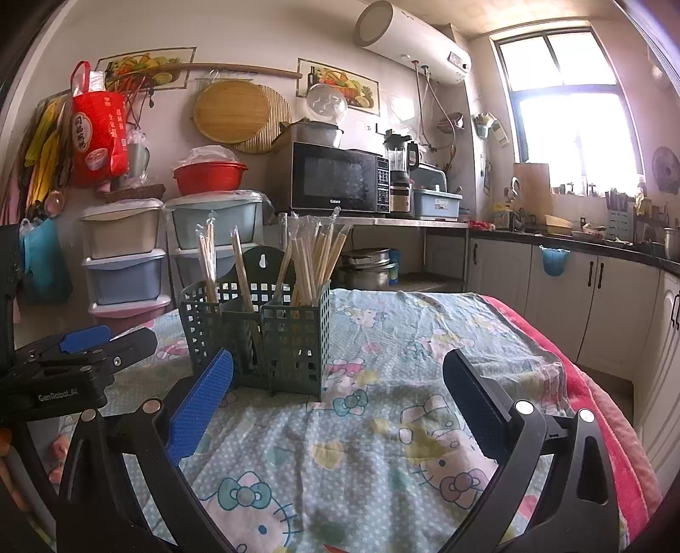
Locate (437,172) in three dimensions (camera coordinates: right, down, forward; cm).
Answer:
(63.8, -67.9, 147.7)

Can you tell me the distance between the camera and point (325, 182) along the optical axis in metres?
0.933

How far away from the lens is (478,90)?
1506 mm

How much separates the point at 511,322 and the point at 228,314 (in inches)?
19.40

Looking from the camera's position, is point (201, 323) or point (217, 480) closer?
point (217, 480)

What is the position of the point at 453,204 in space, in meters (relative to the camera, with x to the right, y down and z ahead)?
(0.689, -0.447, 1.399)

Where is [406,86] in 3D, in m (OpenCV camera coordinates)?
(0.497, -1.402, 1.469)

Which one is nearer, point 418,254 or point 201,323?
point 201,323

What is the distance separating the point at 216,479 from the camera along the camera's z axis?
14.2 cm

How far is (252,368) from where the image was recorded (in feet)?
0.891

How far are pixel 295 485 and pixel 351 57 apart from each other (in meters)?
1.918

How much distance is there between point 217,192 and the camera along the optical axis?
0.743 m

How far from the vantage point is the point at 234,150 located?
103.2cm

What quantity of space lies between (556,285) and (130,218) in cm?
183.5

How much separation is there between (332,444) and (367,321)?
0.994 ft

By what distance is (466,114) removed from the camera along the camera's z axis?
4.896 feet

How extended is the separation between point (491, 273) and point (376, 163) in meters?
0.921

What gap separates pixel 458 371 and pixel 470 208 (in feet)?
6.208

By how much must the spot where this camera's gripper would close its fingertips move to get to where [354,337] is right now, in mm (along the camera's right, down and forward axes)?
(26, 57, 287)

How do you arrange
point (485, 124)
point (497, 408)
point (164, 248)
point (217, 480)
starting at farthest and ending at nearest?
1. point (485, 124)
2. point (164, 248)
3. point (217, 480)
4. point (497, 408)

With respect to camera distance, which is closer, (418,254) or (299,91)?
(299,91)

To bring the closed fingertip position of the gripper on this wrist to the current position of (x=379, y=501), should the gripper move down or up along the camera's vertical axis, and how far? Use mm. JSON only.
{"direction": "down", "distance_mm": 119}

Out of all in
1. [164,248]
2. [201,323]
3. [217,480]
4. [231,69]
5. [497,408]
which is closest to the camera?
[497,408]

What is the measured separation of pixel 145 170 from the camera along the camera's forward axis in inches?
32.91

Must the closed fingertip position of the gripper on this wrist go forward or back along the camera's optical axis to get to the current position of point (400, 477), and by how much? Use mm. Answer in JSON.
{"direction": "forward", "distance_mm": 24}

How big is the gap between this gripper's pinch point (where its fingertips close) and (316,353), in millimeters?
133

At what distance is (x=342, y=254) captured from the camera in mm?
1161
